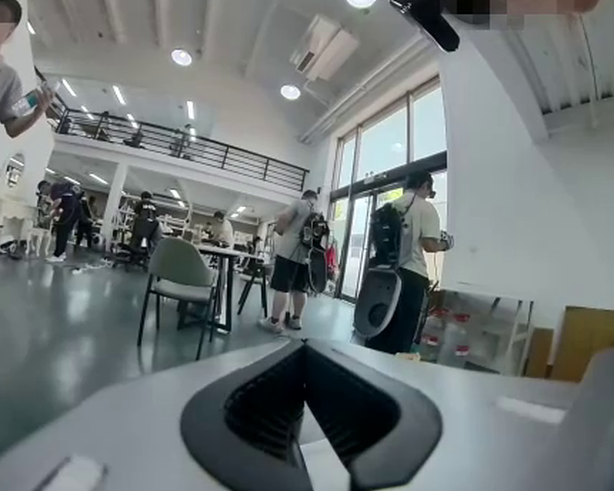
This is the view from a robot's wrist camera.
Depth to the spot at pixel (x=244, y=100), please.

586 cm

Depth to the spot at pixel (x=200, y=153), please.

566 cm

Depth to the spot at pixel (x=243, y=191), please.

611 cm

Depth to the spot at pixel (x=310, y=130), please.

639 cm

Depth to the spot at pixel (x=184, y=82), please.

493 cm

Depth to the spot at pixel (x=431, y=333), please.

199 cm

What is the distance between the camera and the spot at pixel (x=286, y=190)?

669 cm

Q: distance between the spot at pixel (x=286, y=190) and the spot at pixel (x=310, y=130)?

211 cm

